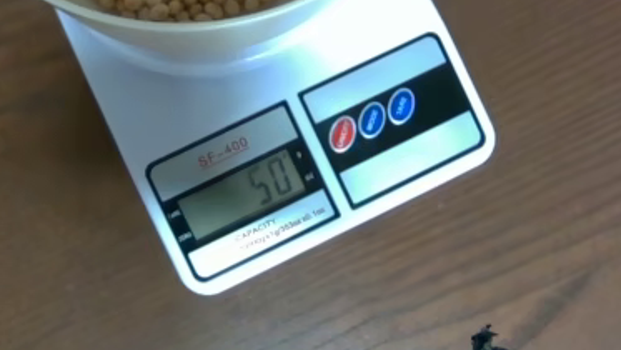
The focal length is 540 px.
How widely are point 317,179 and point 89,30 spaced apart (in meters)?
0.118

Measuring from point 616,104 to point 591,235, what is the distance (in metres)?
0.064

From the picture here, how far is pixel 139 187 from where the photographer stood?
0.726 feet

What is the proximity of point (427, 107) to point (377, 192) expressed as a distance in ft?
0.142

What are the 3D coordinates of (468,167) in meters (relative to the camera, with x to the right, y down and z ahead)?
(0.068, -0.003, 0.249)

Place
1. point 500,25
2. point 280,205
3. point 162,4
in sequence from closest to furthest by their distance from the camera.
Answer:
point 162,4 → point 280,205 → point 500,25

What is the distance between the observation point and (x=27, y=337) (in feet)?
0.738

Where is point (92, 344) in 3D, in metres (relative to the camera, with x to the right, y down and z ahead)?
(-0.097, 0.076, 0.229)

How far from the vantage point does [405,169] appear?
24.3cm

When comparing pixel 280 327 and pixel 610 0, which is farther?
pixel 610 0

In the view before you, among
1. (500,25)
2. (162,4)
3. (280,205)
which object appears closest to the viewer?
(162,4)

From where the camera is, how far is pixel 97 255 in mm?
234

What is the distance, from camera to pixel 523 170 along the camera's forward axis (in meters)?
0.267

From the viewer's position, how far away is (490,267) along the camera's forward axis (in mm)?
258

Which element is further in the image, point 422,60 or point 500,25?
point 500,25

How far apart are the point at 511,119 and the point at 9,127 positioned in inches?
9.32

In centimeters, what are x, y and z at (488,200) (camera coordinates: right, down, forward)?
(8.0, 1.2, 26.3)

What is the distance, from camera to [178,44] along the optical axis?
16.9 cm

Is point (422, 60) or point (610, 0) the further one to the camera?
point (610, 0)

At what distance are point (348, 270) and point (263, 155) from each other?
0.216 ft

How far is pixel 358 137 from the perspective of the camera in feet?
0.788

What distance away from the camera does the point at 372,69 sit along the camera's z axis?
24.3 cm

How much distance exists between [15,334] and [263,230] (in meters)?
0.122
